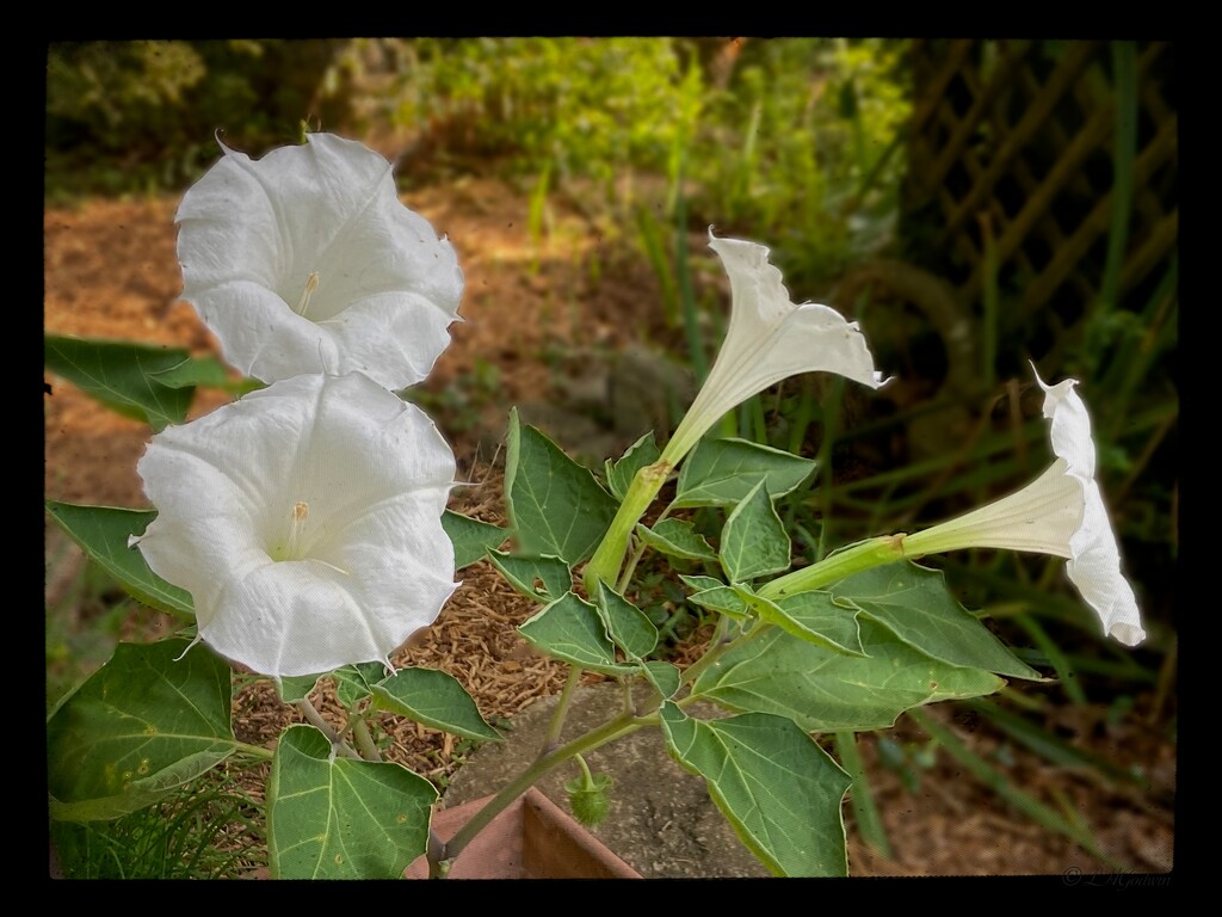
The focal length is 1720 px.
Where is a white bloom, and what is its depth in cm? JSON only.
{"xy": [303, 522], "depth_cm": 84.6}
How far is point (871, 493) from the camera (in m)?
1.023
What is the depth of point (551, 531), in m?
0.931
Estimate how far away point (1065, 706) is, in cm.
98.7
